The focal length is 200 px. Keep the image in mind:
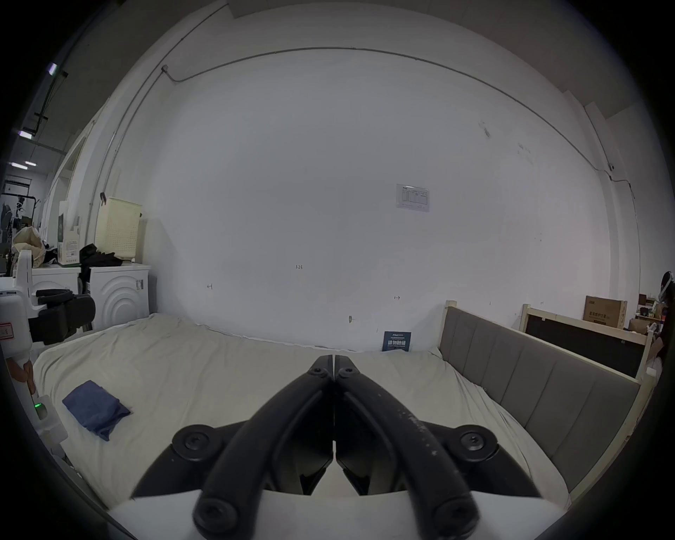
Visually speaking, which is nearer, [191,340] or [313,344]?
[191,340]

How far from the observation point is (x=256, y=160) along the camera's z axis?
1.19 m

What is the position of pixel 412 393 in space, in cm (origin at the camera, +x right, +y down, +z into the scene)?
(29.2, 48.3, 65.2)

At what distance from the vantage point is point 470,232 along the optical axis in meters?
1.17

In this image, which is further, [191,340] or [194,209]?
[194,209]

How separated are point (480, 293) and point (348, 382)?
149.2cm

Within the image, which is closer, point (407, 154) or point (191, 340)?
point (191, 340)

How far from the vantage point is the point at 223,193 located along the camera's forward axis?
120.5cm

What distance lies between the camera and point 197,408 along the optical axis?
1.379ft

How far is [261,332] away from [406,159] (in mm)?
1512

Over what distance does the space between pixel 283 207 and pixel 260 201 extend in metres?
0.17

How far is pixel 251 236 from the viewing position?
1.21 m

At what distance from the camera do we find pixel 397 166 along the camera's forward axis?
117.5 centimetres

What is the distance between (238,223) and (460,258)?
1.50 metres

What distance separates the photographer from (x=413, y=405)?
0.58 metres

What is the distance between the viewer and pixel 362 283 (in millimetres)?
1195

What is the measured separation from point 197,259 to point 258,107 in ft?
4.24

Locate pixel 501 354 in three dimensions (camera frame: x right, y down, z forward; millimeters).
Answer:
(619, 319, 545)

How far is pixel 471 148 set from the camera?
3.774ft

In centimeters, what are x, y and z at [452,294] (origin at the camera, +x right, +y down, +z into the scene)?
(76.5, 15.8, 118.1)

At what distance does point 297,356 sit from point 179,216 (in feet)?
4.57
